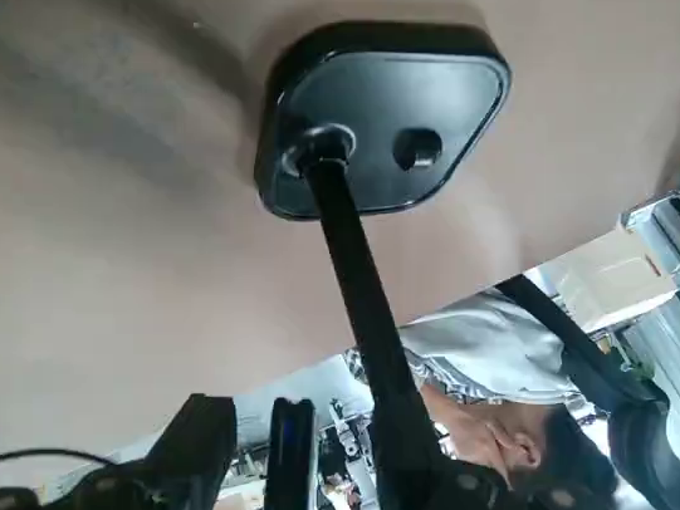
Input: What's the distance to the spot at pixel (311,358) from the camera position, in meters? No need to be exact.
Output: 0.64
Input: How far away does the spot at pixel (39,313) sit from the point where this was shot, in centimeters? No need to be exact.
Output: 32
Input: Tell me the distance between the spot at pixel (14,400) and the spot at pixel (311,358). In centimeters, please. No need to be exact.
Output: 33
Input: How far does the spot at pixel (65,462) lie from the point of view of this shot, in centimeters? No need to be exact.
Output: 70
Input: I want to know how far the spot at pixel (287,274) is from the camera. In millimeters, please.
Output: 394
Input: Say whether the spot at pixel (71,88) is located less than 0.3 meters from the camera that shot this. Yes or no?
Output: Yes
